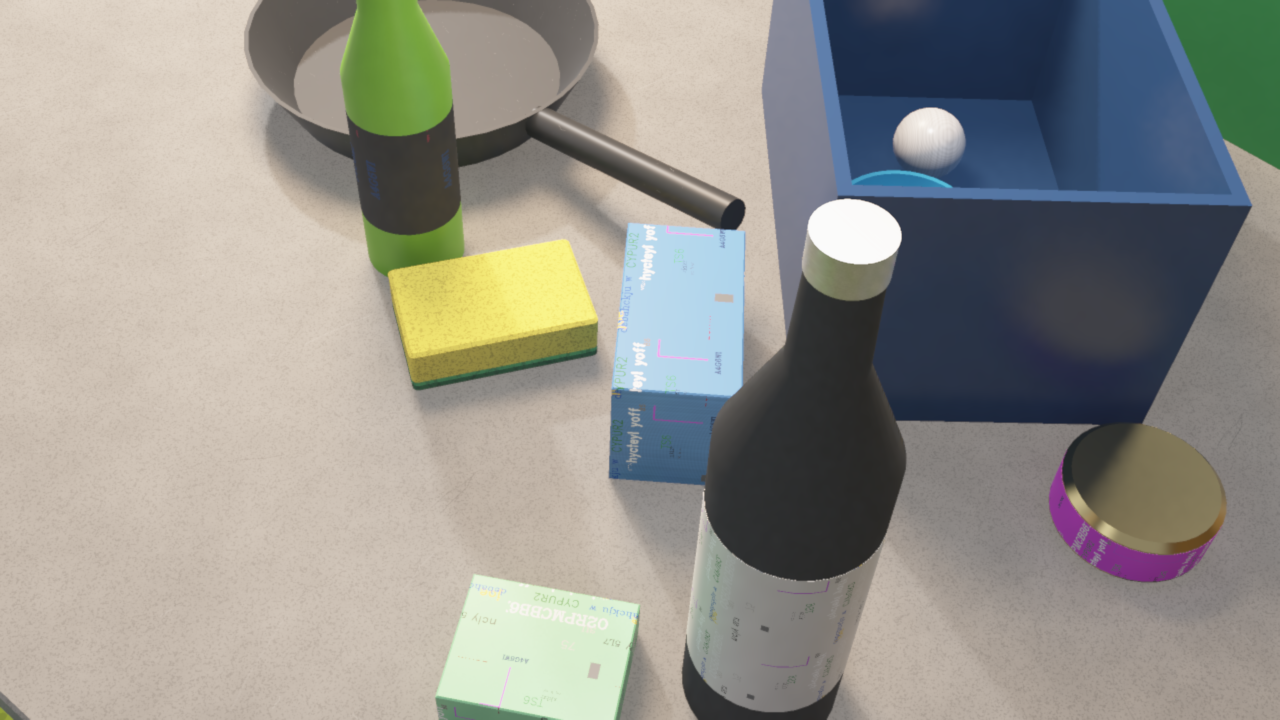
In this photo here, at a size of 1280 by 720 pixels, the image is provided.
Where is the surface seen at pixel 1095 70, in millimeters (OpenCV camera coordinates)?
(283, -180, 848)

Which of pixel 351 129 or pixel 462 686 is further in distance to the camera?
pixel 351 129

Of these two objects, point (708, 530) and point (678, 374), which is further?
point (678, 374)

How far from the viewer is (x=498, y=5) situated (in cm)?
101.8

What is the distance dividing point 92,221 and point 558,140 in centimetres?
29.8

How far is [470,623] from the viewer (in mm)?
652

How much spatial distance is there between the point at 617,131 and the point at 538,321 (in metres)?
0.214

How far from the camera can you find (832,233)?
0.441 m

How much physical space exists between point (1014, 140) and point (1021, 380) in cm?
25.5

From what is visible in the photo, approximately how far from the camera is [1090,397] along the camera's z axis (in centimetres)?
76.4

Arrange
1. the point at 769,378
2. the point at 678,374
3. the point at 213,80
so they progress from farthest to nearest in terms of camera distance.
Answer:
1. the point at 213,80
2. the point at 678,374
3. the point at 769,378

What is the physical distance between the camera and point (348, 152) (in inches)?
35.25

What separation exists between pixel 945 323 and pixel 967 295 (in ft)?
0.074

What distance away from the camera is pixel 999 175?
3.014ft

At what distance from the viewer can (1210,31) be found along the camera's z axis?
0.923m

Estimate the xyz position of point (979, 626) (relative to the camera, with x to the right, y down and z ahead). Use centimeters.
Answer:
(17.2, 13.5, 69.3)

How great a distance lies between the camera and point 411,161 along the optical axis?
76.5 centimetres
